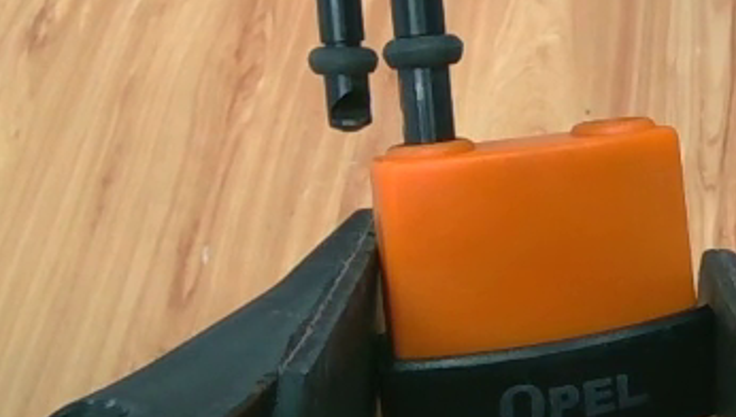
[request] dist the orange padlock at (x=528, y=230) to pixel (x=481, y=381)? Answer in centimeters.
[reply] 1.9
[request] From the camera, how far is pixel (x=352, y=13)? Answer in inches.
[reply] 5.4
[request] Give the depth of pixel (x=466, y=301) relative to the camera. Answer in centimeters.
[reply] 11.5
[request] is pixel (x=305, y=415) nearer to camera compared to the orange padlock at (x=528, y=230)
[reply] yes
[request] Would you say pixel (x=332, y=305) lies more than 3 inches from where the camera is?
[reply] yes
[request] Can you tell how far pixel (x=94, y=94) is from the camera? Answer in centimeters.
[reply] 64.1
